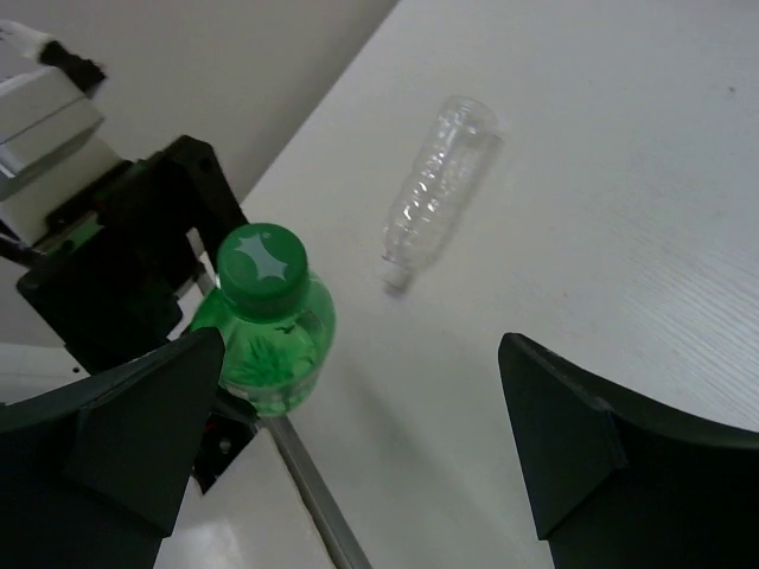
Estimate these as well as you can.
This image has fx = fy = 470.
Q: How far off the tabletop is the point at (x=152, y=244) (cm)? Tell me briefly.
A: Its height is 29.7 centimeters.
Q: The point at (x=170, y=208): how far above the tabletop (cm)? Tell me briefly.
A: Its height is 29.6 centimeters.
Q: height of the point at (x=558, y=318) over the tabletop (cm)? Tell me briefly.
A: It's 0.0 centimeters up.
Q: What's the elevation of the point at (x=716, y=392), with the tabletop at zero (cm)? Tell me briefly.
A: It's 0.0 centimeters up.
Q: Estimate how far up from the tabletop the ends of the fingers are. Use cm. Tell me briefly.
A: The drop is 29.5 centimeters.
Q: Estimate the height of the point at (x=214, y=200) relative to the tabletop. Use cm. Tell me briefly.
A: It's 28.4 centimeters up.
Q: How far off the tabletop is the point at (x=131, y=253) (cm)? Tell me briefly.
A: It's 30.6 centimeters up.
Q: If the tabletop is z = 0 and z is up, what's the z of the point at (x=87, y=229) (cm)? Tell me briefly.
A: Its height is 33.2 centimeters.
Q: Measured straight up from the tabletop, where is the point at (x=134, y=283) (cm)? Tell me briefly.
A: It's 29.5 centimeters up.
